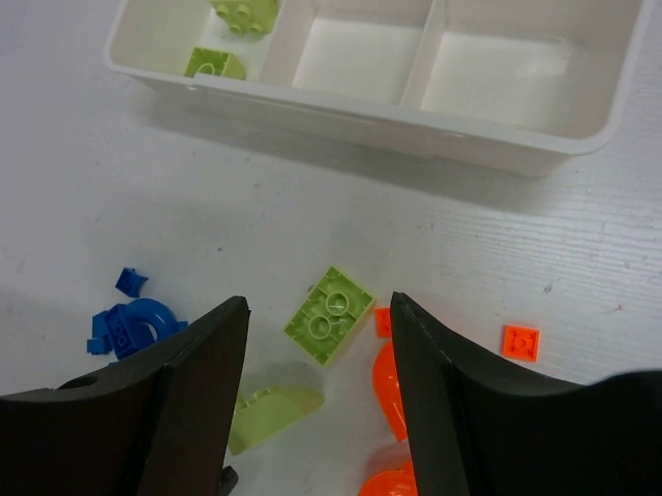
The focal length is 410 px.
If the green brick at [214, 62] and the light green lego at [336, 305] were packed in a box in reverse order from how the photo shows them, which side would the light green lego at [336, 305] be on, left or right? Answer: left
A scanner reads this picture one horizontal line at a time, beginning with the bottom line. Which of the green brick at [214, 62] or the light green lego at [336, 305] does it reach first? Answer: the light green lego
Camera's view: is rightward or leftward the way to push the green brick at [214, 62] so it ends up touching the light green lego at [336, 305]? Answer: rightward
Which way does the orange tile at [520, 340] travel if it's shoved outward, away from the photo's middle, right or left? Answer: right
